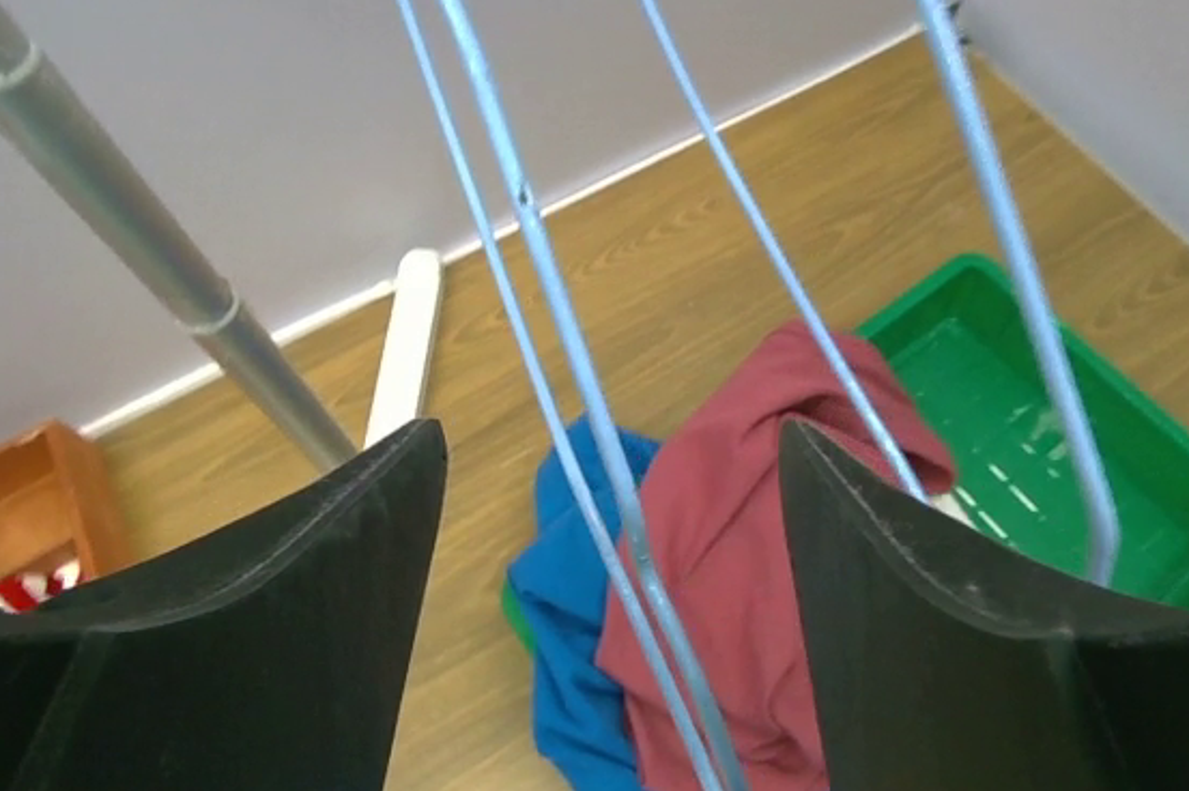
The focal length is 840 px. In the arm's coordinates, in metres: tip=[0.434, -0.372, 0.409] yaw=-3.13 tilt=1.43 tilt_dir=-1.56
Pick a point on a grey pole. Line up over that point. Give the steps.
Grey pole: pixel (11, 84)
Going straight down, the gripper lands at: (660, 700)
Offset right in the picture ≈ -0.155 m
Offset up in the picture ≈ 0.104 m
Picture right, in the arm's axes = (cos(yaw), sin(yaw)) = (cos(-3.13), sin(-3.13)) = (-1.000, -0.012)
Picture up, in the arm's axes = (-sin(yaw), cos(yaw)) = (0.012, -1.000)
Move = offset right * picture right + offset up * picture up = -0.155 * (-1.000, -0.012) + 0.104 * (0.012, -1.000) = (0.156, -0.102) m
Goal = tip + move = (0.434, -0.372) + (0.156, -0.102) = (0.590, -0.474) m
Length of the move = sqrt(0.156^2 + (-0.102)^2) = 0.186 m
Already lined up (within 0.02 m)? 0.186 >= 0.02, so no
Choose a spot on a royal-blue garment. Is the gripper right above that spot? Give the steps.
Royal-blue garment: pixel (557, 579)
Going straight down, the gripper lands at: (660, 700)
Offset right in the picture ≈ -0.051 m
Offset up in the picture ≈ 0.056 m
Picture right, in the arm's axes = (cos(yaw), sin(yaw)) = (cos(-3.13), sin(-3.13)) = (-1.000, -0.012)
Picture up, in the arm's axes = (-sin(yaw), cos(yaw)) = (0.012, -1.000)
Move = offset right * picture right + offset up * picture up = -0.051 * (-1.000, -0.012) + 0.056 * (0.012, -1.000) = (0.052, -0.055) m
Goal = tip + move = (0.434, -0.372) + (0.052, -0.055) = (0.486, -0.427) m
Length of the move = sqrt(0.052^2 + (-0.055)^2) = 0.076 m
Lined up (within 0.02 m)? 0.076 >= 0.02, so no
